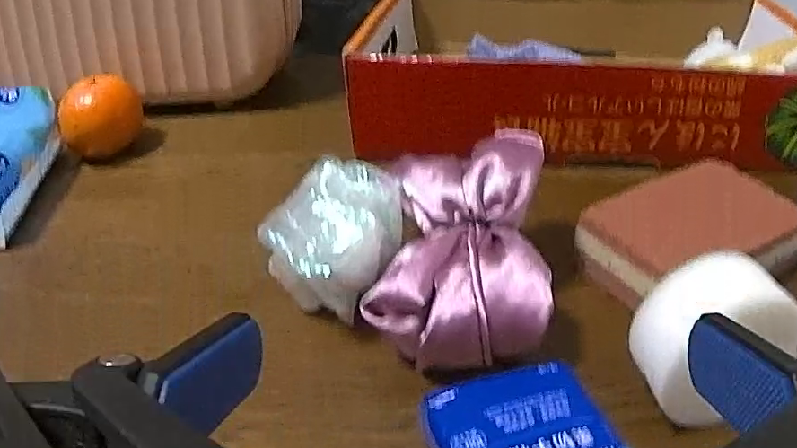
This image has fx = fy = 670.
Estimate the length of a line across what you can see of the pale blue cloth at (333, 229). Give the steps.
Real size ≈ 6.7 cm
Endpoints: (291, 296), (374, 166)
Apparent size = √((374 − 291)² + (296 − 166)²) = 154 px
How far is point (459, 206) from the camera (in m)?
0.274
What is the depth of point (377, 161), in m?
0.424
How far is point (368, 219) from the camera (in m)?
0.272
